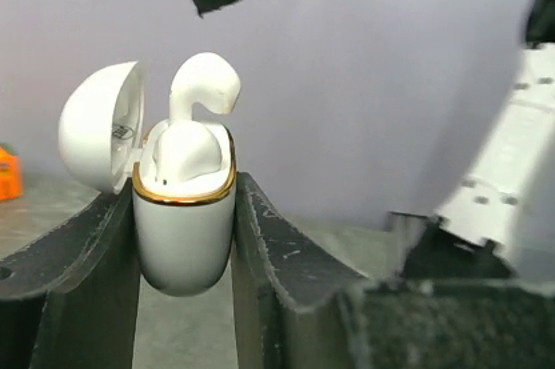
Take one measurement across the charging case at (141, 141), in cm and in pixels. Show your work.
True span ≈ 5.3 cm
Edge pixels: (93, 75), (227, 260)
Apparent span = √((227 - 93)² + (260 - 75)²) = 228 px
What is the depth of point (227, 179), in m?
0.11
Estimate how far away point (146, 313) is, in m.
0.58
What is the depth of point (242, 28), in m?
0.75
